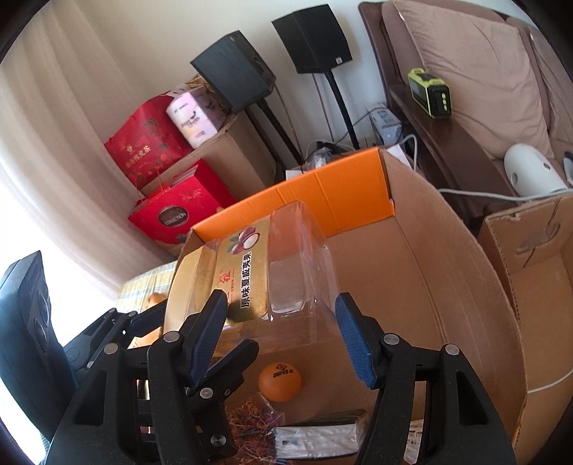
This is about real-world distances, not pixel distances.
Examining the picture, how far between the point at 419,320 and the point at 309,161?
51.7 cm

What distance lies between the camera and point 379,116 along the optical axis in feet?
2.000

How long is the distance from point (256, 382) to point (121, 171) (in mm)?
705

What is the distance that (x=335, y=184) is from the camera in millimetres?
218

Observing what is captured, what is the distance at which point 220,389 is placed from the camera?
9.3cm

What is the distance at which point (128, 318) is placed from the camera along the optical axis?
137mm

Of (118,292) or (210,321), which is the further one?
(118,292)

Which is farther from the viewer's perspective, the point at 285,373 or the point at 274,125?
the point at 274,125

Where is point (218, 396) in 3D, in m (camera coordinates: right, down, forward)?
(-0.032, 0.082, 0.089)

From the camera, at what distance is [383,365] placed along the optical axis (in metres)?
0.062

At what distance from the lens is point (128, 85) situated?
557 millimetres

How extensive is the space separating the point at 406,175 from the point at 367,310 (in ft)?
0.428

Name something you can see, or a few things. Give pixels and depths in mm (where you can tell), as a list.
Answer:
- silver packet [315, 436]
- clear plastic jar [286, 271]
- open cardboard box [447, 286]: 138 mm
- orange ping-pong ball [280, 381]: 156 mm

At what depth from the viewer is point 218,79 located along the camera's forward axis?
1.538 ft

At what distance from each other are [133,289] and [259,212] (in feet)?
1.335

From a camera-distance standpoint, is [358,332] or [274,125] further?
[274,125]

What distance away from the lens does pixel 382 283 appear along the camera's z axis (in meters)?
0.202

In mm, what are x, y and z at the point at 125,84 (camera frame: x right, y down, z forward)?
(-615, -607, 547)
